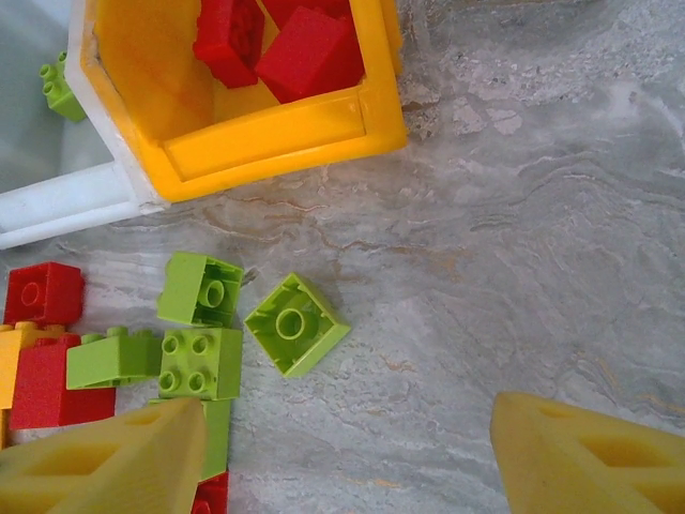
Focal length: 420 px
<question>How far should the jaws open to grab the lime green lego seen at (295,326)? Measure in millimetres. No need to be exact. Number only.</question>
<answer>36</answer>
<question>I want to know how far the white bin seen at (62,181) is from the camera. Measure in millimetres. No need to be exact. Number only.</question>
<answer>208</answer>
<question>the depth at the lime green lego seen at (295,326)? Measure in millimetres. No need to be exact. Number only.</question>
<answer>187</answer>
